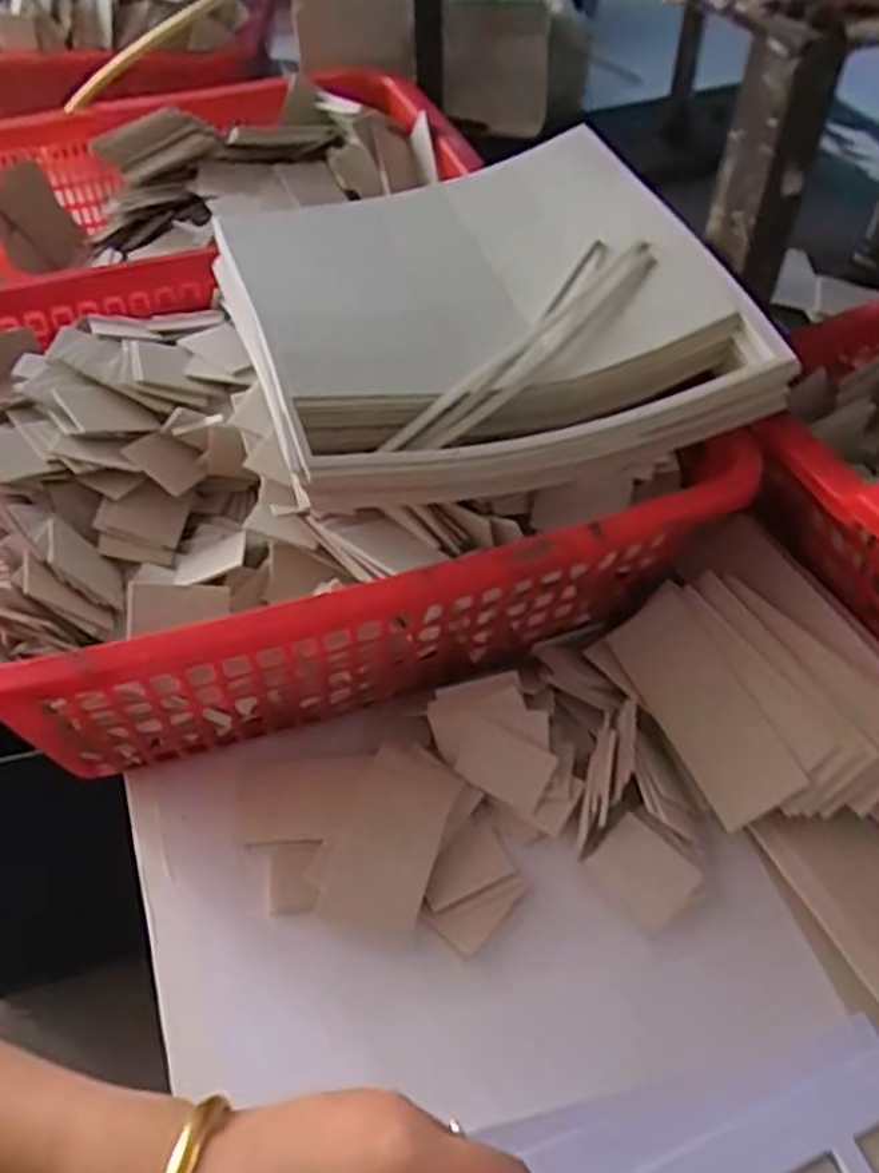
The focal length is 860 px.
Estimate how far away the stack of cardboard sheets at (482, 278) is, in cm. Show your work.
Endpoints: (272, 415), (747, 292)
Physical span ≈ 30.8 cm
Span in the image = √((747 − 272)² + (415 − 292)²) = 491 px
Depth = focal length × physical span / span in the image = 860 × 30.8 / 491 = 53.9 cm
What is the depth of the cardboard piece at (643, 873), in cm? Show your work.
Endpoints: (601, 841), (683, 911)
Physical span ≈ 6.1 cm
Span in the image = √((683 − 601)² + (911 − 841)²) = 108 px
Depth = focal length × physical span / span in the image = 860 × 6.1 / 108 = 48.6 cm
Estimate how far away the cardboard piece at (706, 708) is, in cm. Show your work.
Endpoints: (638, 612), (771, 811)
Physical span ≈ 14.6 cm
Span in the image = √((771 − 638)² + (811 − 612)²) = 239 px
Depth = focal length × physical span / span in the image = 860 × 14.6 / 239 = 52.5 cm
